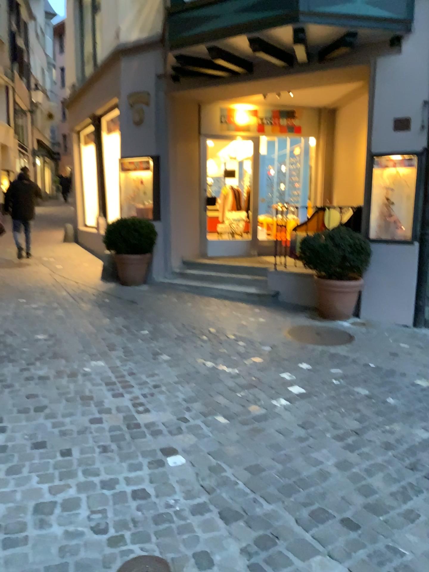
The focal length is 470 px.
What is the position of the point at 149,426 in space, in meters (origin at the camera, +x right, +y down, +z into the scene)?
(-0.37, 0.86, 2.77)

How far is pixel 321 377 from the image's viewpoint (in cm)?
364

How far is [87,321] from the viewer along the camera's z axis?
4.90 m

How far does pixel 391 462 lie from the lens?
247 cm

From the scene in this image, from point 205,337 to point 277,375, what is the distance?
1.06 meters

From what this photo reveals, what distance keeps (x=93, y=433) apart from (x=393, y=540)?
5.26 feet

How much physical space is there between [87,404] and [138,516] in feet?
3.84

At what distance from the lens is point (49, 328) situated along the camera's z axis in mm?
4621

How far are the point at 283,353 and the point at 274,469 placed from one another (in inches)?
73.6

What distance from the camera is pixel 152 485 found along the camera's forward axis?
219cm

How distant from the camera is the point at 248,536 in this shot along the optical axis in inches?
74.3

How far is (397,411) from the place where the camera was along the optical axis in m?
3.09

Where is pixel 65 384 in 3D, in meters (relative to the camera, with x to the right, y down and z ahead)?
(-1.04, 0.73, 3.31)

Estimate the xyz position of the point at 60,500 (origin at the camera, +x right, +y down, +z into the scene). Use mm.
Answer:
(-667, 961, 2053)

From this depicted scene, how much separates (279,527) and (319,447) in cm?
74

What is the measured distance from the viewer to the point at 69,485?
2168mm

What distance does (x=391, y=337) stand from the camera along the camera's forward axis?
15.6 ft
